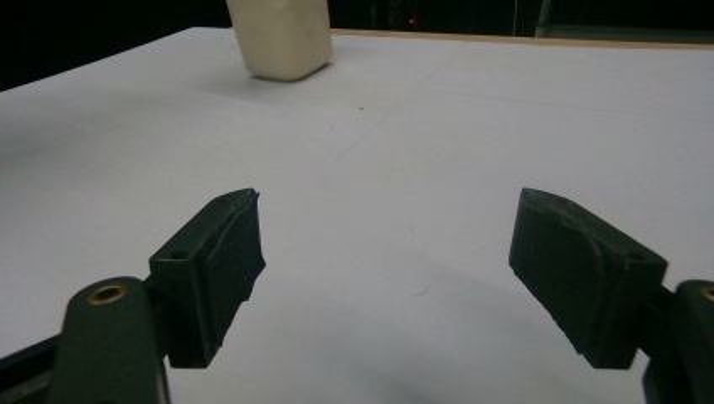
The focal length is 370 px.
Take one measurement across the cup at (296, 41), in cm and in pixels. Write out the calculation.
Real span ~ 9.6 cm
Edge pixels: (238, 41), (330, 41)
Apparent span = 330 - 238 = 92 px
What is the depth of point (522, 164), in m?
0.23
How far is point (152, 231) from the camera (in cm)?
21.5
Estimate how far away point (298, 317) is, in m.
0.16
